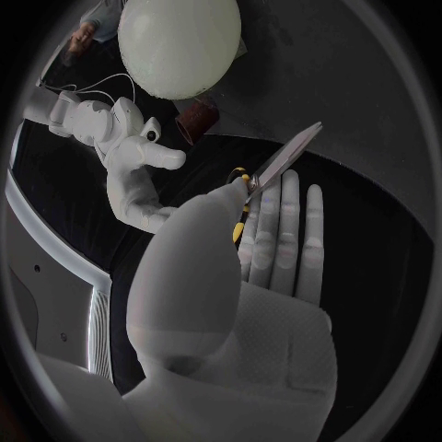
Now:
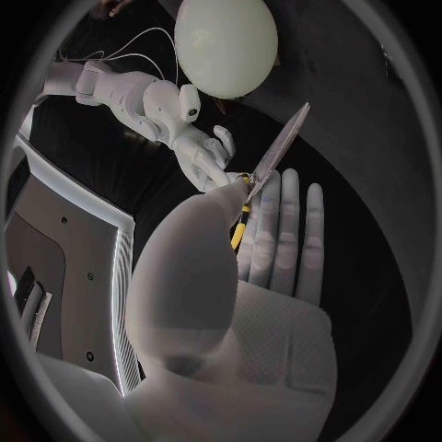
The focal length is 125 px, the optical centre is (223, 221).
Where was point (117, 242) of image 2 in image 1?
[92, 302]
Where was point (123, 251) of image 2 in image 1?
[99, 312]
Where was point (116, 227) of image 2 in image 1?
[91, 285]
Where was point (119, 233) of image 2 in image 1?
[94, 292]
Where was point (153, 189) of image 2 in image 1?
[129, 243]
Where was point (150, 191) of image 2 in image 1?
[126, 245]
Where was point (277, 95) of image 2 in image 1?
[249, 100]
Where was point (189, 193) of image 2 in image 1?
hidden
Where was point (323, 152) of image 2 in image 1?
[317, 147]
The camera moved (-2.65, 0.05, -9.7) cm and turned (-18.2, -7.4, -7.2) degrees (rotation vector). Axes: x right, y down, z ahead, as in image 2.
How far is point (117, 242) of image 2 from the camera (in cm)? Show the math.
Same point in image 1: (92, 302)
Lens distortion: too large to triangulate
Depth ≈ 118.3 cm
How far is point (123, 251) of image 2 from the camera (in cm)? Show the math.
Same point in image 1: (99, 312)
Lens distortion: too large to triangulate
Depth ≈ 121.0 cm
